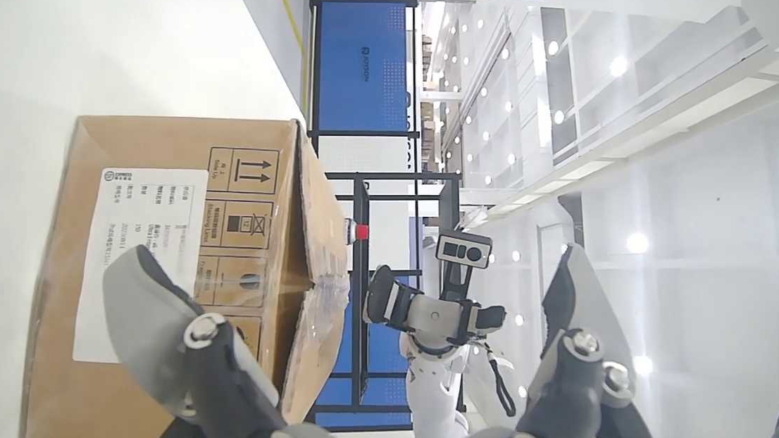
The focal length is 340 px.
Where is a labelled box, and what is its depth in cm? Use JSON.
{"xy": [234, 169], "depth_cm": 22.4}
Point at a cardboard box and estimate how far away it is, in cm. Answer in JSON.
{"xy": [234, 208], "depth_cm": 21.7}
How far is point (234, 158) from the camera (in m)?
0.23
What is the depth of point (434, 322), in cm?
35.2
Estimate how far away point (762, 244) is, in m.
3.23
